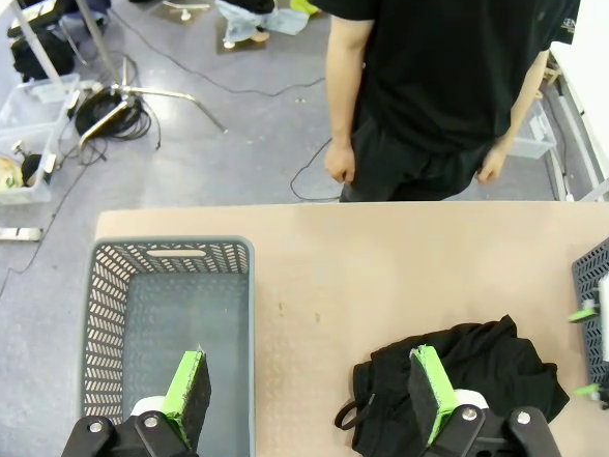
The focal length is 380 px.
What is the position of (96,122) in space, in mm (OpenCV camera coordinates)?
(-1014, -524, 1599)

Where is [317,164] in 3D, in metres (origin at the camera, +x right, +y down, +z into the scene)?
(0.058, -0.287, 1.664)

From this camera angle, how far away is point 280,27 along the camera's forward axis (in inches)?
80.30

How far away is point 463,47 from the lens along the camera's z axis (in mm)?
517

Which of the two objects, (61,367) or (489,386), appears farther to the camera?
(61,367)

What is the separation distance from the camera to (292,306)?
1.811 feet

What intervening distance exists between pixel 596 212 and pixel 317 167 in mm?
1192

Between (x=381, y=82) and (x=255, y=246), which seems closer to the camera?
(x=255, y=246)

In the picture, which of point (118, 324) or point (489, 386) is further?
point (118, 324)

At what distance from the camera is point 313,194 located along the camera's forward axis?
1.598m

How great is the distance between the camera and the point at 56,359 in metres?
1.255

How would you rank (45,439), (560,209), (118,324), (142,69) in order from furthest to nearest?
1. (142,69)
2. (45,439)
3. (560,209)
4. (118,324)

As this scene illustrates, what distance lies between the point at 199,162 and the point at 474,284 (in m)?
1.367

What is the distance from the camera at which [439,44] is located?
52.2 centimetres

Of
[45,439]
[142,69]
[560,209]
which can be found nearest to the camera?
[560,209]

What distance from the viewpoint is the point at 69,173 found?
62.83 inches

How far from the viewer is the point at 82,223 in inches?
58.94

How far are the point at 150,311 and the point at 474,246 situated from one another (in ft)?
1.772

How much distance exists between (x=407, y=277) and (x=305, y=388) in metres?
0.232

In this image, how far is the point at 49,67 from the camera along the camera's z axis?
1672 mm

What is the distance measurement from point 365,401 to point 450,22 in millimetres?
570

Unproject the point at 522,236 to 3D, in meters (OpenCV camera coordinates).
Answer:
(0.400, 0.013, 0.611)

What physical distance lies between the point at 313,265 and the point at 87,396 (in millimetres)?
379
